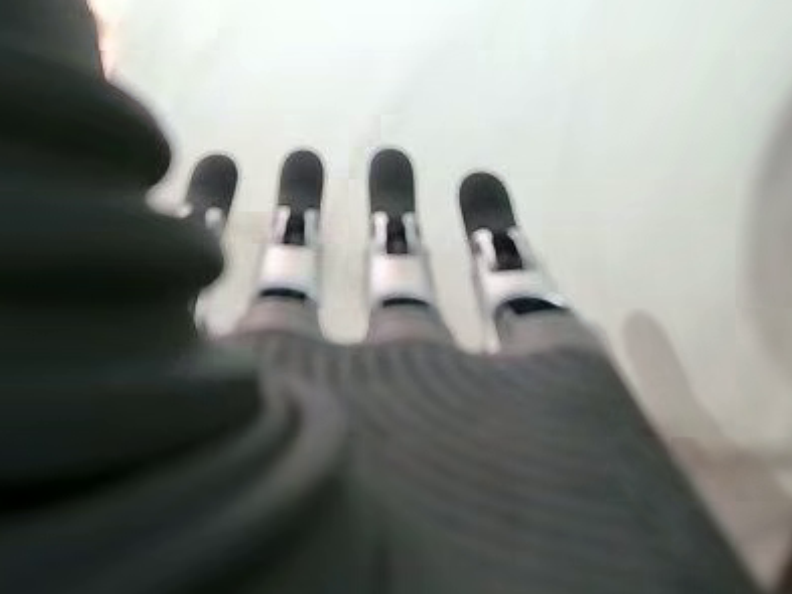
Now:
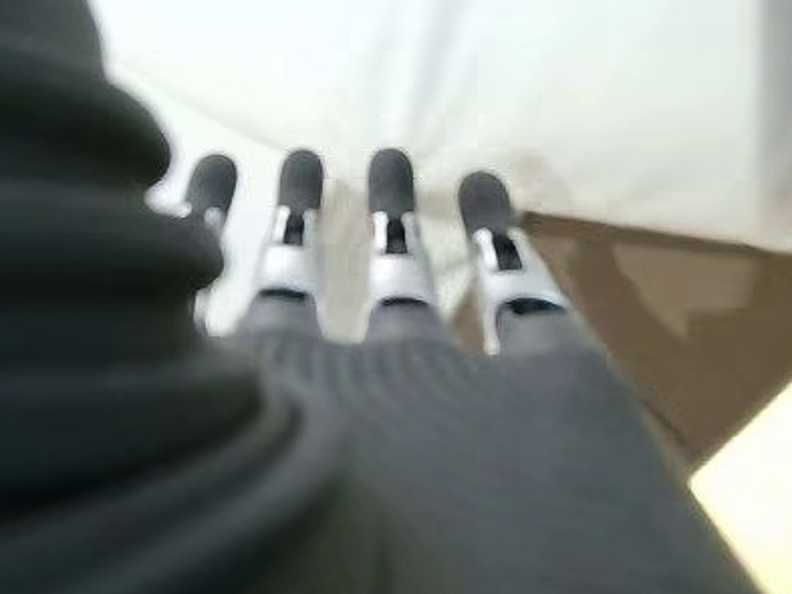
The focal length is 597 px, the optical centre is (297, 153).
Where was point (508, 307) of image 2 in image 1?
on the gripper
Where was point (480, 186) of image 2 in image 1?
on the gripper
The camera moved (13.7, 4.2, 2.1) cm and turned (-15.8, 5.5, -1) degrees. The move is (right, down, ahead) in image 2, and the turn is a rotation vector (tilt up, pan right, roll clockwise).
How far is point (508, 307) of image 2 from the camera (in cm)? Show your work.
In image 1: it moves with the camera, so can't triangulate
Estimated depth ≈ 11.6 cm
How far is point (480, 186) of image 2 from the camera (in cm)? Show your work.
In image 1: it moves with the camera, so can't triangulate
Estimated depth ≈ 16.2 cm
